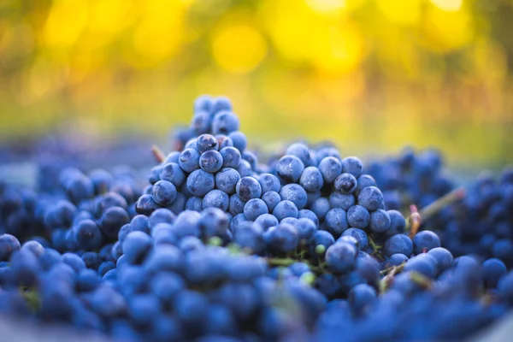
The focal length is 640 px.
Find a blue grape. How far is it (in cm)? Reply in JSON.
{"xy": [281, 238], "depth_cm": 23.8}
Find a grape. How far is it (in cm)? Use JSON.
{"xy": [340, 256], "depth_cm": 24.0}
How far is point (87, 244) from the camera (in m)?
0.288
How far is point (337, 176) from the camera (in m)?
0.275
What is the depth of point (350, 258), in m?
0.240
